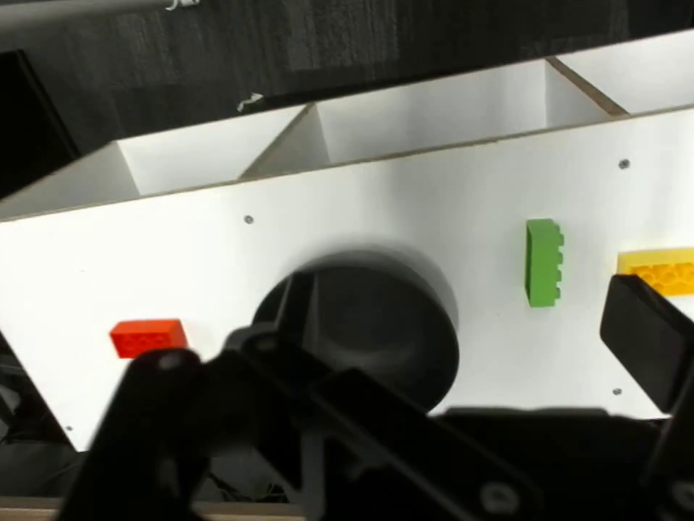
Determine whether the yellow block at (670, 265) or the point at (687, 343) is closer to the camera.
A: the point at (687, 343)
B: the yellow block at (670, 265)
A
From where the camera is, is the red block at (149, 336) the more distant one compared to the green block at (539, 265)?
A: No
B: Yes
B
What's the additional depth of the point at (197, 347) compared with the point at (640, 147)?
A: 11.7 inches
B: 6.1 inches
B
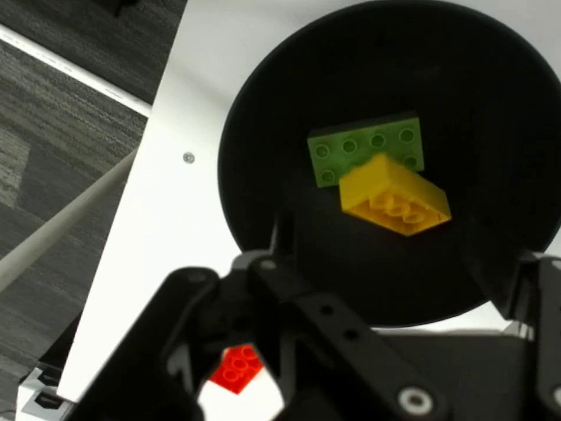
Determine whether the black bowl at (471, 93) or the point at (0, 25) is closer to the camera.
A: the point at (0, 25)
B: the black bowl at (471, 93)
B
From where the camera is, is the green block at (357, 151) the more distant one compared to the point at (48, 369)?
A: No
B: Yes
A
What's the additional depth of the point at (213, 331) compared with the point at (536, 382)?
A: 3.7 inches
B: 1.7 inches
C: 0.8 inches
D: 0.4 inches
B
